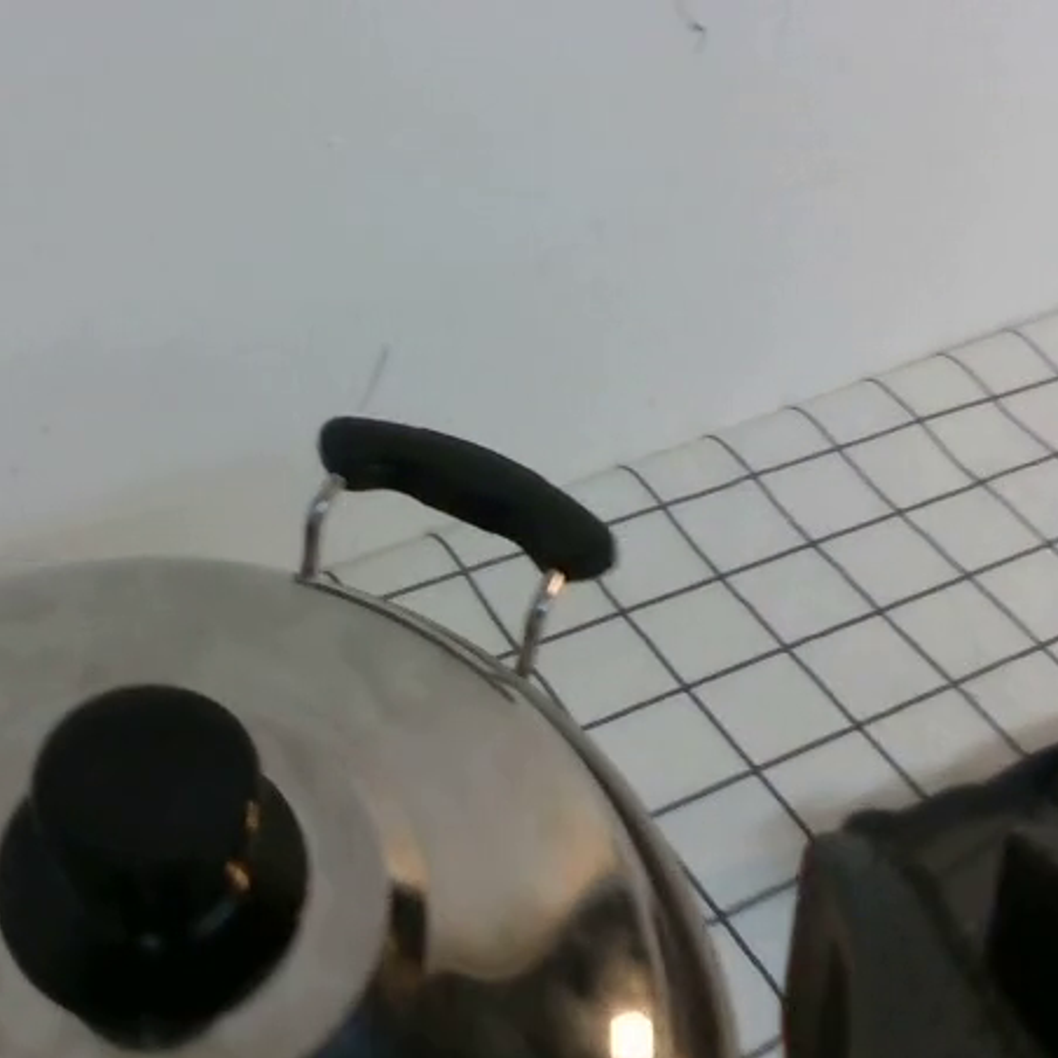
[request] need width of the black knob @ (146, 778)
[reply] 3.9 cm
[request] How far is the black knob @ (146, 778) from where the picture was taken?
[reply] 25.8 cm
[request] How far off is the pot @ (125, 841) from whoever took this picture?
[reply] 24.7 cm
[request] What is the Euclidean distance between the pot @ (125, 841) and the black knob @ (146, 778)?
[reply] 1.4 cm
